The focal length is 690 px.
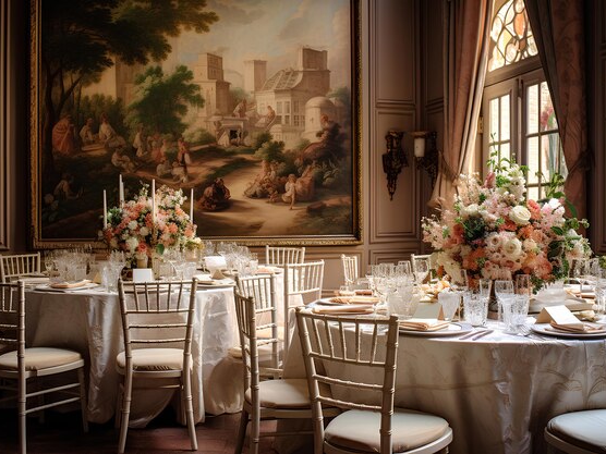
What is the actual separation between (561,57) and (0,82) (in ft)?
18.8

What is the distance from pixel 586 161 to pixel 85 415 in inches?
165

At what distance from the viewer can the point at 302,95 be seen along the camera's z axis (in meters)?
7.89

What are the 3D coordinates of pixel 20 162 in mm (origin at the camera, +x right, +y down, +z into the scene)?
(-3105, -706, 7658)

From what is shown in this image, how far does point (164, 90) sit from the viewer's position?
7687 millimetres

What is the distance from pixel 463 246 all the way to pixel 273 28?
5041 mm

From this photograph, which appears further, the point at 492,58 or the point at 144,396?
the point at 492,58

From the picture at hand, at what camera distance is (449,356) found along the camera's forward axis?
300 cm

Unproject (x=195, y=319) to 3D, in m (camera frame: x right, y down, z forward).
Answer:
(-0.72, 0.62, 4.67)

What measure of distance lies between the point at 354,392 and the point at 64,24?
6008mm

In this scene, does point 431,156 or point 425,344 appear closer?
point 425,344

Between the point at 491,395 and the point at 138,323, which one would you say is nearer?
the point at 491,395

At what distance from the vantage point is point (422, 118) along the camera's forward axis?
8238 mm

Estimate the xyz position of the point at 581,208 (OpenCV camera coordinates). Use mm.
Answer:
(2220, -148, 5496)

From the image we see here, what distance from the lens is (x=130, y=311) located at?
419cm

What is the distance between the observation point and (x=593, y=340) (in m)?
2.98

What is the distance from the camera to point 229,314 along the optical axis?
491 centimetres

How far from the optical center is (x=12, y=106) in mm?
7628

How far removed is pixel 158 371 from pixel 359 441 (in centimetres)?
195

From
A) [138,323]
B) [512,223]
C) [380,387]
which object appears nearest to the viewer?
[380,387]

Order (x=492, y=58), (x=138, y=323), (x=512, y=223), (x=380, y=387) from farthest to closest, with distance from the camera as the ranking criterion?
(x=492, y=58)
(x=138, y=323)
(x=512, y=223)
(x=380, y=387)

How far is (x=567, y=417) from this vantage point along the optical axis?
2.84 metres

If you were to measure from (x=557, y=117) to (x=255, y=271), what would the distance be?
277cm
